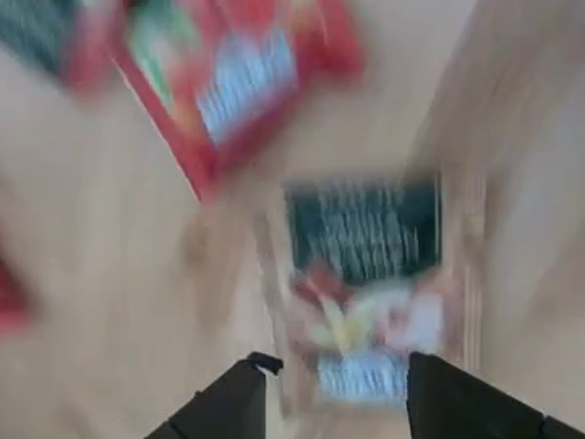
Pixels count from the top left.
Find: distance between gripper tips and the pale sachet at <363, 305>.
The separation between the fingertips and the pale sachet at <363, 305> measures 5.4cm.
